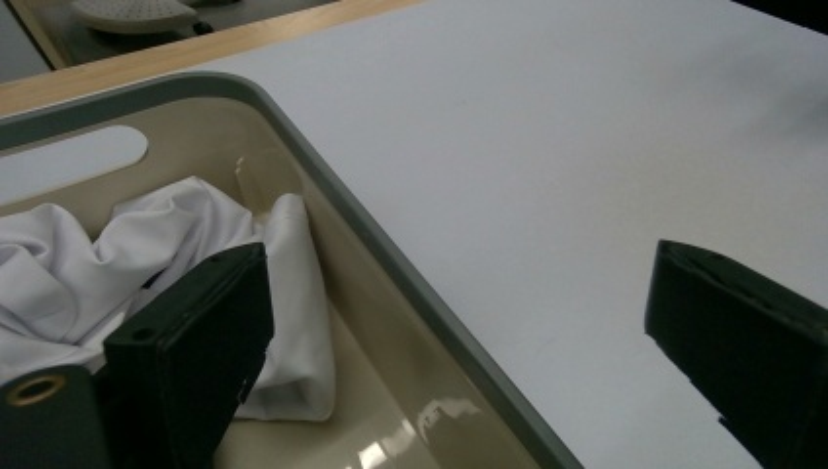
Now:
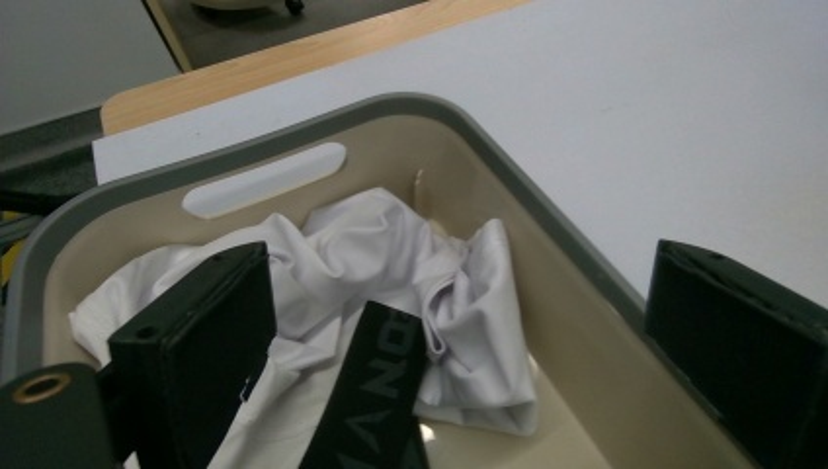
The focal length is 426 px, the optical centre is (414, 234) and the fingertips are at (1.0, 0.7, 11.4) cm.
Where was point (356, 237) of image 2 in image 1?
[137, 222]
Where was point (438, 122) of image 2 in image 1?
[241, 102]
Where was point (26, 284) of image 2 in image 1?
out of view
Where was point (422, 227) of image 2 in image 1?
[244, 216]
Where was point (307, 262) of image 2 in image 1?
[72, 252]
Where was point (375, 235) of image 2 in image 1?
[159, 218]
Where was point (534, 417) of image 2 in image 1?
[324, 397]
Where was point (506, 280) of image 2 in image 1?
[288, 249]
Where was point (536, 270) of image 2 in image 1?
[331, 241]
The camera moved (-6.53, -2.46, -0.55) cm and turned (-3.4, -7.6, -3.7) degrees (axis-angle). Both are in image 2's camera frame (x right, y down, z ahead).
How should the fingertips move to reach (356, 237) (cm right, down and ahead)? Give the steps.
Same point in image 1: (137, 222)
Lens distortion: small
Corrected for the turn = (137, 222) rotated by (3.4, 7.6, 3.7) degrees = (212, 183)
Shift in x = 212 − 356 = -144 px
Pixels from centre = 212 − 414 = -202 px
Depth = (focal length × move right − pixels from centre × move ahead) / shift = (426 × (-6.53) − (-202) × (-0.55)) / (-144) = (-2781.78 − 111.1) / (-144) = -2892.88 / (-144) = 20.1 cm
Right of the camera = (x − centre x) × depth / focal length = (356 − 414) × 20.1 / 426 = -2.7 cm
Down from the camera = (y − centre y) × depth / focal length = (237 − 234) × 20.1 / 426 = 0.1 cm
From the fingertips = (right, down, depth) − fingertips = (-2.7, 0.1, 20.1) − (1.0, 0.7, 11.4) = (-3.7, -0.6, 8.7) cm
Between the fingers? no
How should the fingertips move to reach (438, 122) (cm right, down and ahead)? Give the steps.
Same point in image 1: (241, 102)
Lens distortion: small
Corrected for the turn = (241, 102) rotated by (3.4, 7.6, 3.7) degrees = (310, 71)
Shift in x = 310 − 438 = -128 px
Pixels from centre = 310 − 414 = -104 px
Depth = (focal length × move right − pixels from centre × move ahead) / shift = (426 × (-6.53) − (-104) × (-0.55)) / (-128) = (-2781.78 − 57.2) / (-128) = -2838.98 / (-128) = 22.2 cm
Right of the camera = (x − centre x) × depth / focal length = (438 − 414) × 22.2 / 426 = 1.3 cm
Down from the camera = (y − centre y) × depth / focal length = (122 − 234) × 22.2 / 426 = -5.8 cm
From the fingertips = (right, down, depth) − fingertips = (1.3, -5.8, 22.2) − (1.0, 0.7, 11.4) = (0.3, -6.5, 10.8) cm
Between the fingers? no
